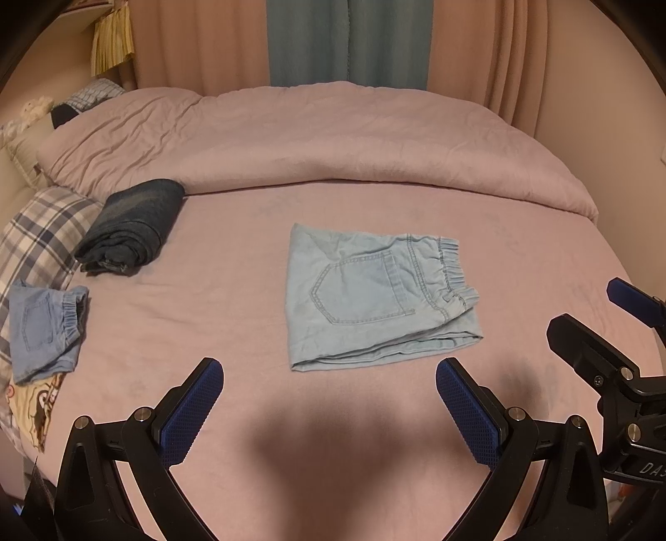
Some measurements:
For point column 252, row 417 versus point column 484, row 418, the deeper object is point column 252, row 417.
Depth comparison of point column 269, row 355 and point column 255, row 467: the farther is point column 269, row 355.
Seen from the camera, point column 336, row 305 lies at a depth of 29.0cm.
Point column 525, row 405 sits 21.3cm from the camera.
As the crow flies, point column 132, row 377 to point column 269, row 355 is 19.4cm.
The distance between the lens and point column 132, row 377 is 23.9cm.
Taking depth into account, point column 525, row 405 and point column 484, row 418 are 25.7cm apart.
